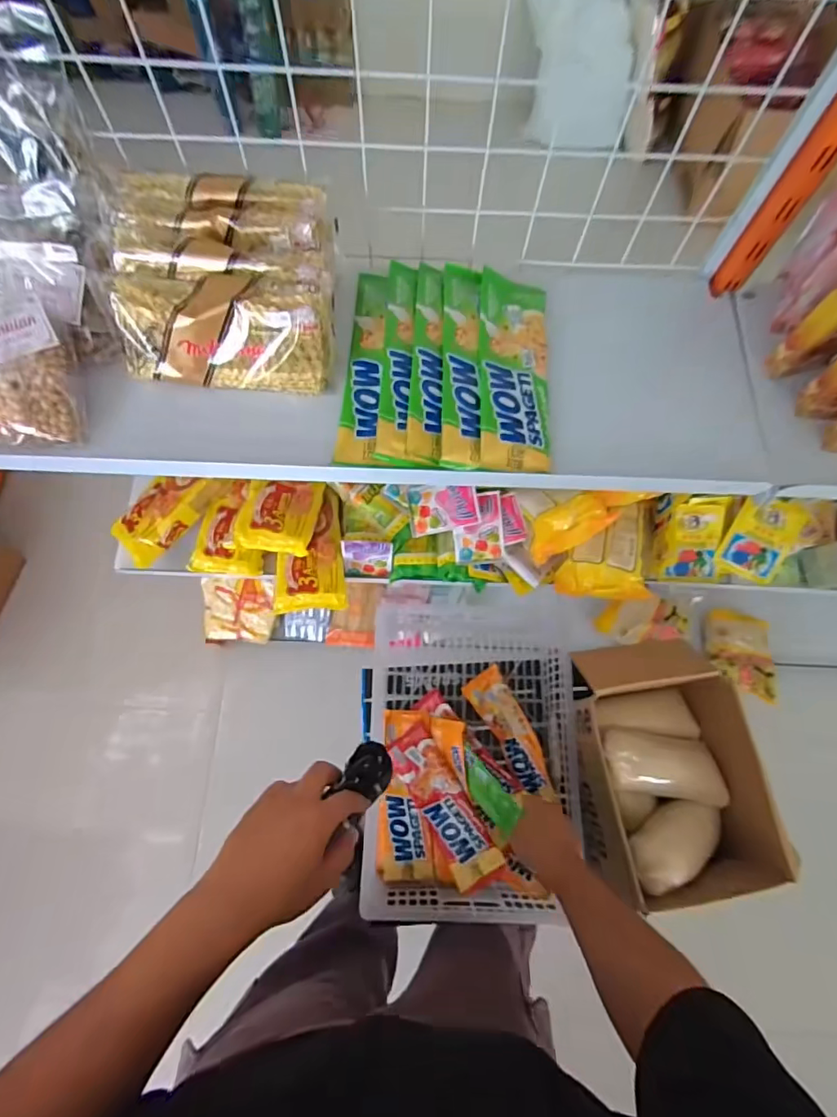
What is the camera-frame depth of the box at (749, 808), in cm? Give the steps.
Opposite edges: (676, 639), (676, 910)
Actual size across the view ≈ 39.8 cm
Size in pixels = 910 - 639 = 271 px
Focal length ≈ 510 px
Distance from the camera = focal length · actual size / size in pixels = 510 · 39.8 / 271 = 74.9 cm
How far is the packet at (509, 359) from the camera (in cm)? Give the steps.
Opposite edges: (511, 280), (515, 472)
Actual size across the view ≈ 20.8 cm
Size in pixels = √((515 - 511)² + (472 - 280)²) = 192 px
Distance from the camera = focal length · actual size / size in pixels = 510 · 20.8 / 192 = 55.2 cm
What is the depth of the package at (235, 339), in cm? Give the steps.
Opposite edges: (113, 319), (333, 334)
Actual size across the view ≈ 22.5 cm
Size in pixels = √((333 - 113)² + (334 - 319)²) = 221 px
Distance from the camera = focal length · actual size / size in pixels = 510 · 22.5 / 221 = 51.9 cm
